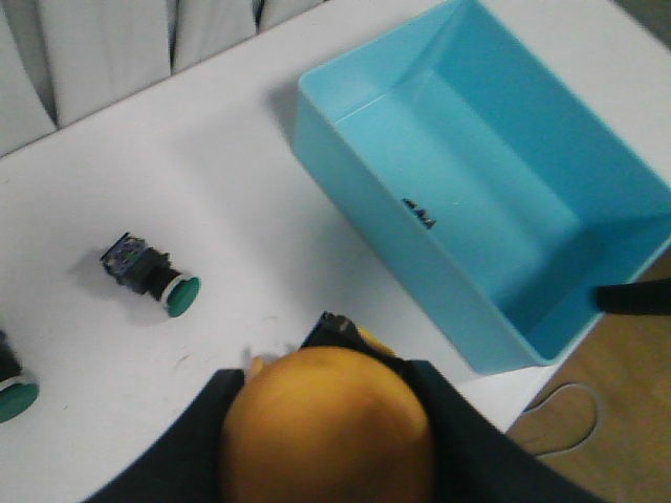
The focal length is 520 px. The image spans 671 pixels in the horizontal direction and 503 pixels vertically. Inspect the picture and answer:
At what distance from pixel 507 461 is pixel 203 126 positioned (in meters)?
0.495

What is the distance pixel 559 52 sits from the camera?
0.691 m

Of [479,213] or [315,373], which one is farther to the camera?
[479,213]

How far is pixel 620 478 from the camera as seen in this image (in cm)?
124.5

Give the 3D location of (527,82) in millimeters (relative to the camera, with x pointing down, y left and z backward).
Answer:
(-158, -204, -552)

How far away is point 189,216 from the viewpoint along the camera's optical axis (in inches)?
19.28

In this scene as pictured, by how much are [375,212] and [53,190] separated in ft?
0.954

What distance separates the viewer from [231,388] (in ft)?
0.369

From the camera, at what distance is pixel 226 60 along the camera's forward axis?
1.846ft

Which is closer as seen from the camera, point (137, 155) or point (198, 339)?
point (198, 339)

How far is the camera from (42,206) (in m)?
0.462

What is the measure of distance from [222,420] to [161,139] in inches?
17.90

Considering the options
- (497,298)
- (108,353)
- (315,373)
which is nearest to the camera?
(315,373)

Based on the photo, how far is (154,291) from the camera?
430 millimetres

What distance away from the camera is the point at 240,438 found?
9.7 cm

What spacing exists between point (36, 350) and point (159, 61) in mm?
297

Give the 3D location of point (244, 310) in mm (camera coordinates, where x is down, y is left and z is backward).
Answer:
(72, 82, -468)

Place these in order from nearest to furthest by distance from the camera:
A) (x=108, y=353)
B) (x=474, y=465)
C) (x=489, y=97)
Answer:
(x=474, y=465)
(x=108, y=353)
(x=489, y=97)

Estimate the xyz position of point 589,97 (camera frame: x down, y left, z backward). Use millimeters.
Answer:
(-171, -327, -672)

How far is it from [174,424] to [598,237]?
57.5cm

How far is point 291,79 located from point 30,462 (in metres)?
0.428

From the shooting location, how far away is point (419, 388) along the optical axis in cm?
11.3
